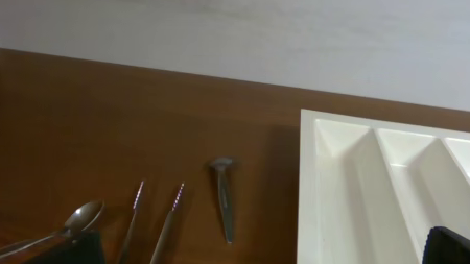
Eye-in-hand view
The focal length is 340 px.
For alignment with the spoon at <85, 215>, what lateral step should the arm take, in cm? Tell me briefly.
Answer: Roughly 16.5 centimetres to the left.
Distance from the jaw tips to the spoon at <85, 215> along the approach axis, in cm? Tell me briefly.
Answer: About 16.9 centimetres.
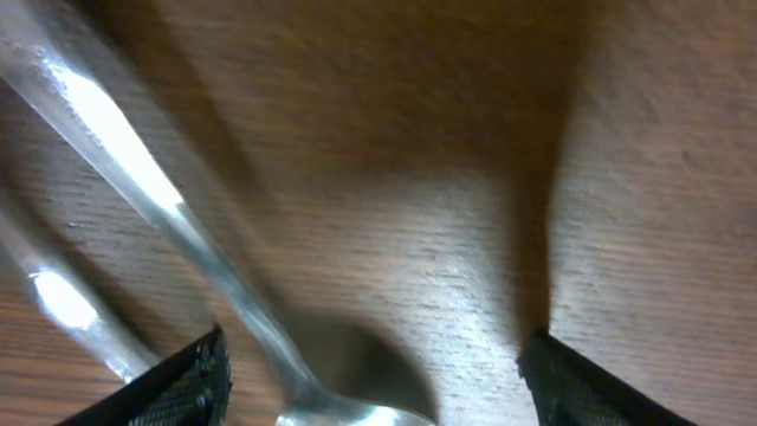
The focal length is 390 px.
For alignment with the spoon at <45, 33>, what lateral step should the arm take, in cm? Tell me briefly.
Answer: Roughly 5.1 centimetres to the left.
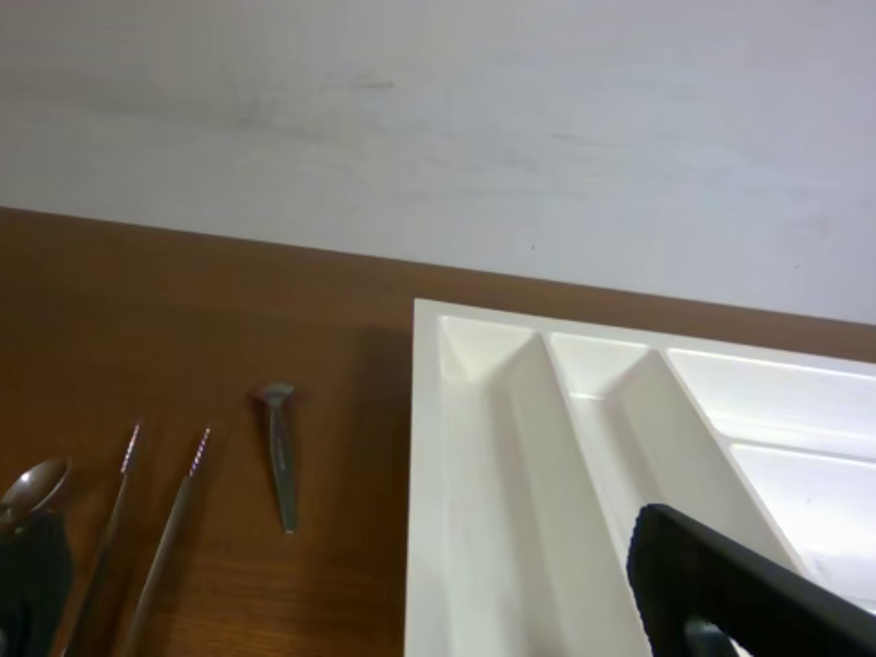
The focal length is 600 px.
For alignment with the spoon at <37, 484>, what lateral step should the arm take, in cm? Tell me briefly.
Answer: Roughly 16.5 centimetres to the left.
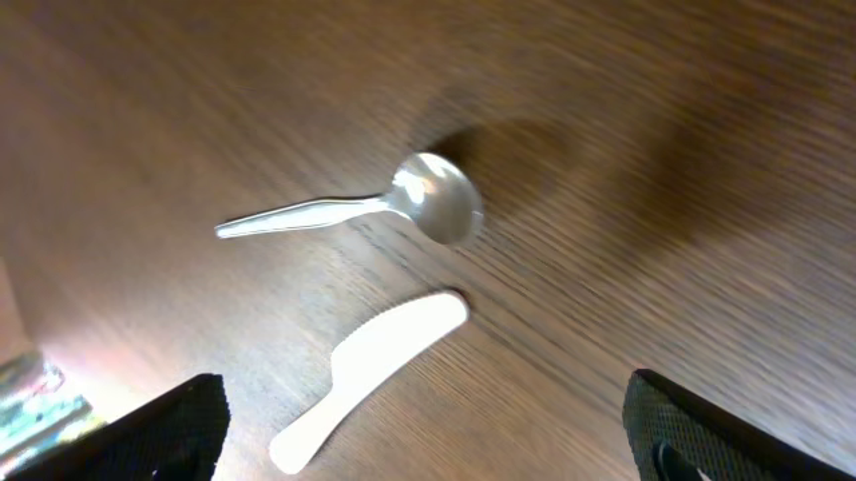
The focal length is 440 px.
For alignment with the white plastic knife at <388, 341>, what lateral step should the arm take, in cm? Tell me briefly.
Answer: Roughly 1.5 centimetres to the left.
